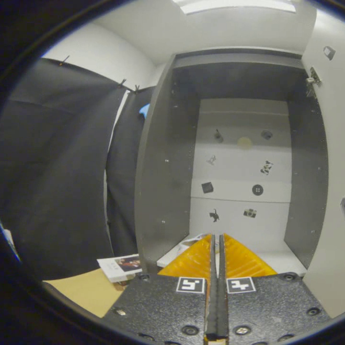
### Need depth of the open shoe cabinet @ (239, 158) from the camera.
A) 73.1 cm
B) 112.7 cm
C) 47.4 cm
C

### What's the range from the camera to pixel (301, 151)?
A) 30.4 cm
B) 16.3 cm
A

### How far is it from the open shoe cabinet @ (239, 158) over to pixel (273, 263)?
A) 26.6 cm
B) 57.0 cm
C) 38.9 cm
C

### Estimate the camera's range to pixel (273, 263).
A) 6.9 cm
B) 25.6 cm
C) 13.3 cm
B

